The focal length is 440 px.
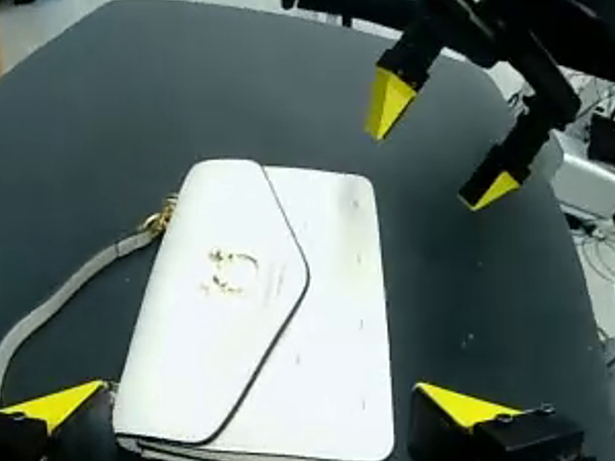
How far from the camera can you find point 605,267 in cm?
169.3

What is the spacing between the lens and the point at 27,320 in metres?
0.24

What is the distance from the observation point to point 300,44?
612 mm

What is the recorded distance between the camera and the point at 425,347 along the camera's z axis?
0.968ft

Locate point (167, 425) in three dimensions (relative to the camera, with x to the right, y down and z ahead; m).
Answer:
(-0.063, 0.090, 0.178)

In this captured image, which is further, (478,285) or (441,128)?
(441,128)

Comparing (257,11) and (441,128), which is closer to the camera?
(441,128)

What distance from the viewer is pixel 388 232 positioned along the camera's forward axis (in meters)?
0.37

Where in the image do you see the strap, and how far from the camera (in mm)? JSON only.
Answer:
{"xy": [39, 312], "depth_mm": 248}

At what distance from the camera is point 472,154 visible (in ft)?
1.59

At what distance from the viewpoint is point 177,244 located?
0.26 metres

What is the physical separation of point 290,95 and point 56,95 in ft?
0.91

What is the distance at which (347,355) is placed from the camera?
219 mm

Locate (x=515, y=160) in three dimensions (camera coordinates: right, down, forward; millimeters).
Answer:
(146, -49, 276)

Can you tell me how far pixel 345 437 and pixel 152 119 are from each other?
35.8cm

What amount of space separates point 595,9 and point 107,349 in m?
0.34

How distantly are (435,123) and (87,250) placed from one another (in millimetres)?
419

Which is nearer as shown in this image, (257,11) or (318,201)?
(318,201)
